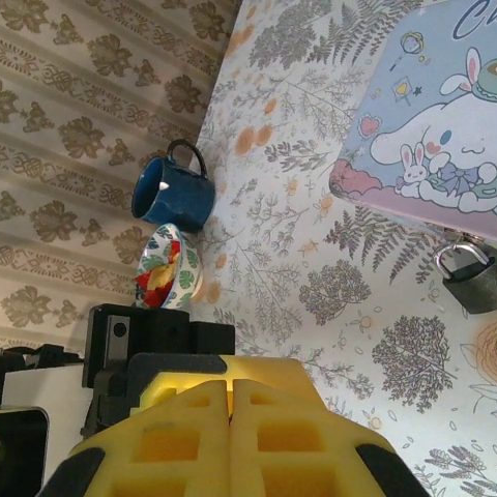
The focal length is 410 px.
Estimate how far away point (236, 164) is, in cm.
53.6
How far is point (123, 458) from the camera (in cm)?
6.2
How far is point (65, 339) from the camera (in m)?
0.67
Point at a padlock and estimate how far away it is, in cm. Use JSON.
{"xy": [483, 285], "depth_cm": 22.7}
